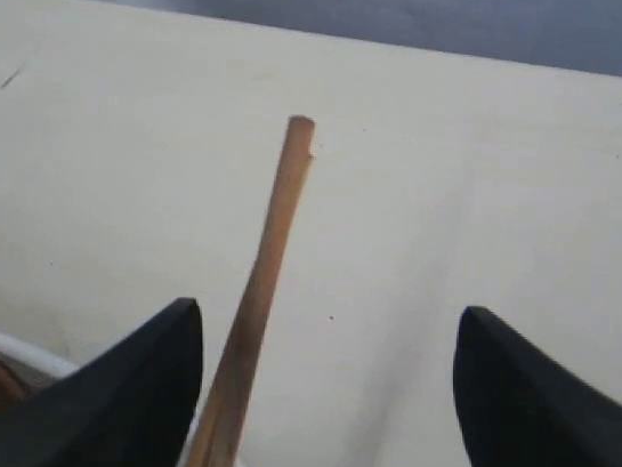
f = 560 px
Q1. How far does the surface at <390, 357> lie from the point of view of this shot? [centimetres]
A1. 23.7

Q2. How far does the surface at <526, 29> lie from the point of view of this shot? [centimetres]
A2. 51.1

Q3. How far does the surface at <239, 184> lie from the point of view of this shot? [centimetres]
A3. 28.1

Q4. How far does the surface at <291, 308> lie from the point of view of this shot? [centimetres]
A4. 25.1

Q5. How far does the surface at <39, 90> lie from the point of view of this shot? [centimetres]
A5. 32.4

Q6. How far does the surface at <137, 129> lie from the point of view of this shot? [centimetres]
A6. 30.4

